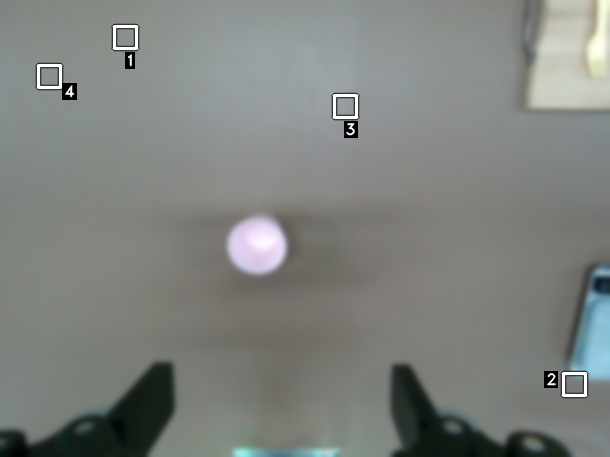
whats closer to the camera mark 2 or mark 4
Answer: Going with mark 4.
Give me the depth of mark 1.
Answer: 48.3 centimeters, roughly.
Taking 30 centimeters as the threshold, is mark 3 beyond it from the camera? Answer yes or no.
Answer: Yes.
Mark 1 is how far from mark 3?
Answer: I'd say 30.5 centimeters.
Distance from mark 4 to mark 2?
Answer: 97.1 centimeters
